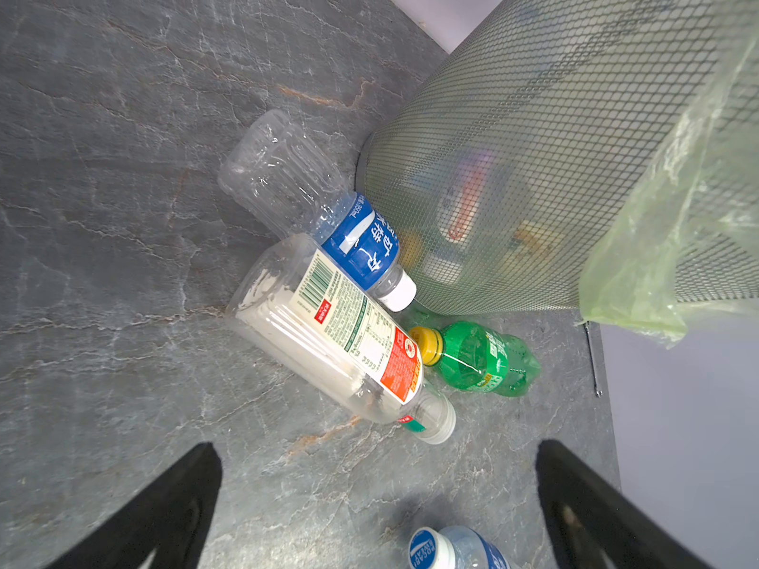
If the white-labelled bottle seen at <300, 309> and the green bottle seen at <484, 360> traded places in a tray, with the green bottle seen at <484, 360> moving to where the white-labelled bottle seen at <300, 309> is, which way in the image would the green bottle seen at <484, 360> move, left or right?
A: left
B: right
A: left
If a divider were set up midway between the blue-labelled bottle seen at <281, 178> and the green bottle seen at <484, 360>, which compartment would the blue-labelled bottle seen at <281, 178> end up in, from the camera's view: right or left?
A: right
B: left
B: left
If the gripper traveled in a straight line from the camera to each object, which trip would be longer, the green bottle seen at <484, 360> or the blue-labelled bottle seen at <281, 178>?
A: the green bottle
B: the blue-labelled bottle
A: the green bottle
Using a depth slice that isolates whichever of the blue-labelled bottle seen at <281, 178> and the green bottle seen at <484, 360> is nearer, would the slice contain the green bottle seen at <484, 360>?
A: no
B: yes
A: no
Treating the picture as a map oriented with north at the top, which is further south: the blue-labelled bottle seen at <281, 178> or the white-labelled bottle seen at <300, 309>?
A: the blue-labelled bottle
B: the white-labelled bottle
B: the white-labelled bottle
